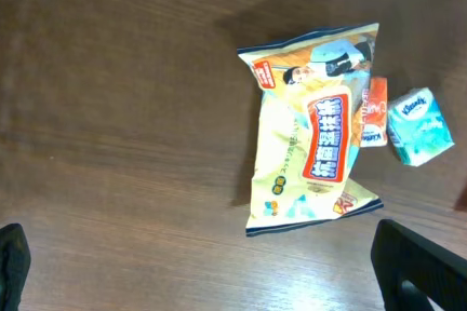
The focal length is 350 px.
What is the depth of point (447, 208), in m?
0.418
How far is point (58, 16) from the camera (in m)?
0.367
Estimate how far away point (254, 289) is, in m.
0.403
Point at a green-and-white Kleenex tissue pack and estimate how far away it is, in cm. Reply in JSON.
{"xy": [416, 125], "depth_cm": 37.9}
